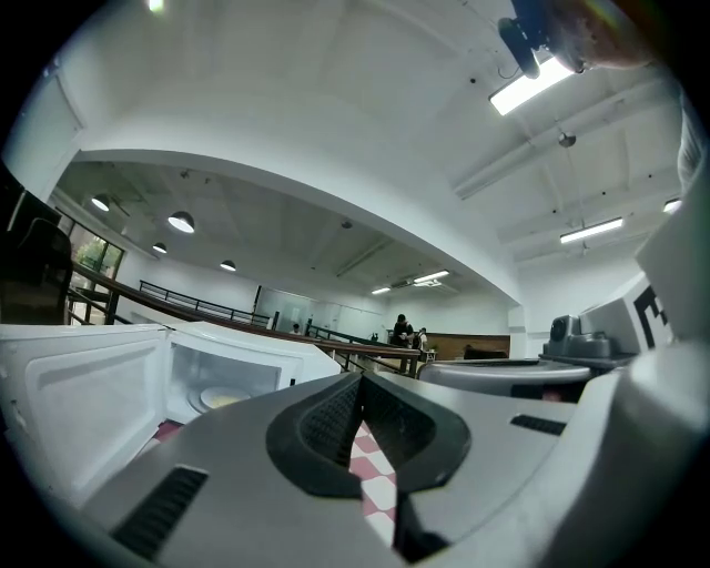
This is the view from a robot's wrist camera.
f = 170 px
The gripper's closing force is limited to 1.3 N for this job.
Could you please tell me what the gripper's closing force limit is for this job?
The gripper's closing force is limited to 1.3 N.
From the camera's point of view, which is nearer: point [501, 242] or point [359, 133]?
point [359, 133]
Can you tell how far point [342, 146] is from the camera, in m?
1.48
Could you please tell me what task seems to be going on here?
The gripper seems to be working with an open microwave, perhaps putting food in or taking it out.
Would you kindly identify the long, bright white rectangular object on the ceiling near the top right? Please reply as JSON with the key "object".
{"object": "ceiling light"}
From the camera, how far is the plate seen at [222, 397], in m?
0.36
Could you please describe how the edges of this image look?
Dark, rounded and distorted, as with a fisheye lens.
